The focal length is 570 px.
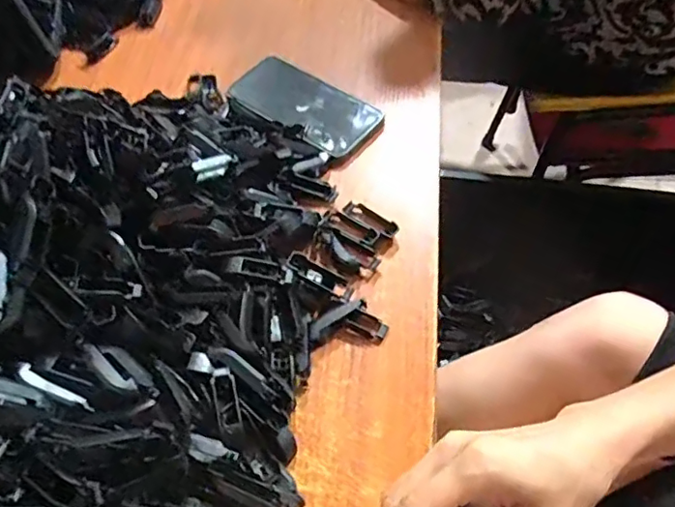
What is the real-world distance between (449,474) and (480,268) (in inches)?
29.72

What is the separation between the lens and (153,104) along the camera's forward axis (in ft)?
1.871

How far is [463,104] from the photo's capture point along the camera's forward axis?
1.366m

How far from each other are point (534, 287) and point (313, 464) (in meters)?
0.705

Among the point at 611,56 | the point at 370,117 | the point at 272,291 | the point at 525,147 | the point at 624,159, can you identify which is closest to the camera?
the point at 272,291

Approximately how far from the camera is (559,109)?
33.26 inches

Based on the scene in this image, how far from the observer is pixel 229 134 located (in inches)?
20.40

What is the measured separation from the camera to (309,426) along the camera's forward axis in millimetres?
411

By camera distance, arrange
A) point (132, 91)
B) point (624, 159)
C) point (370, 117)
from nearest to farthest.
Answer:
1. point (370, 117)
2. point (132, 91)
3. point (624, 159)

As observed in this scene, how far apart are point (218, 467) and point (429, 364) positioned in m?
0.170

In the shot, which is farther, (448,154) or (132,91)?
(448,154)

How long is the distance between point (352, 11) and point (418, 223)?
0.337 m

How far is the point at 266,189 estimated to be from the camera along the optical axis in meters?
0.515

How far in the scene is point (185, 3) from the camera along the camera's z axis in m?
0.720

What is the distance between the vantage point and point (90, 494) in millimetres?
314

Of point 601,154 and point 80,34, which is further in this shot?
point 601,154

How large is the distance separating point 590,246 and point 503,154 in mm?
427

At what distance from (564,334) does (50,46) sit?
24.28 inches

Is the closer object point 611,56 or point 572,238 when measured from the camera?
point 611,56

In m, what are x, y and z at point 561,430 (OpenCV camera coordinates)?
(0.118, 0.093, 0.300)

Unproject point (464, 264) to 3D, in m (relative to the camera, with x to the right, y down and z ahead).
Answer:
(0.223, 0.019, 0.999)

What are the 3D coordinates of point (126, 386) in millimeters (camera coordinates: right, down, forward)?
(-129, 81, 348)

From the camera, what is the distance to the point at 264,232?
0.464 meters
